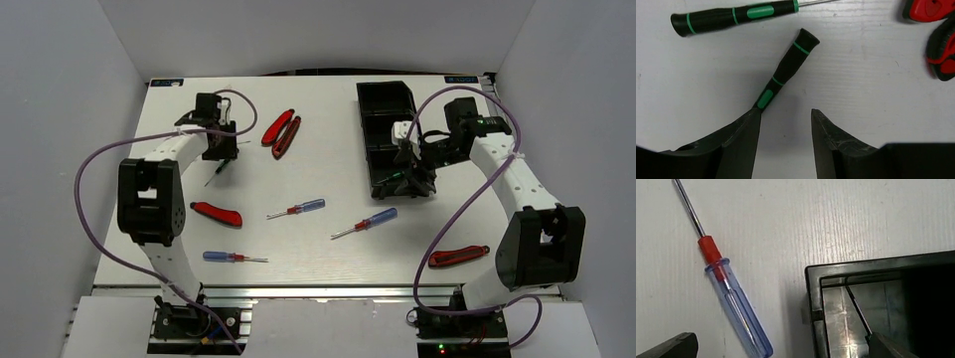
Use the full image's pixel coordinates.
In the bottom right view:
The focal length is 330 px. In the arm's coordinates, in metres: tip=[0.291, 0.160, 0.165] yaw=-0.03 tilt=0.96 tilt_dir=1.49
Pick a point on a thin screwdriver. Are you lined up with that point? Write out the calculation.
Thin screwdriver: pixel (857, 310)
Where the gripper would land if lowered straight down: (776, 335)
Gap right in the image: about 0.074 m
Gap up in the image: about 0.023 m
Image right, in the arm's axes = (cos(yaw), sin(yaw)) = (cos(-0.03), sin(-0.03)) = (1.000, -0.030)
Image up, in the arm's axes = (-sin(yaw), cos(yaw)) = (0.030, 1.000)
Move = gap right * image right + gap up * image up = 0.074 * (1.000, -0.030) + 0.023 * (0.030, 1.000) = (0.075, 0.021) m
Target = tip + move = (0.291, 0.160) + (0.075, 0.021) = (0.366, 0.181) m
Distance to move = sqrt(0.075^2 + 0.021^2) = 0.078 m
Lined up (within 0.02 m)? 0.078 >= 0.02, so no
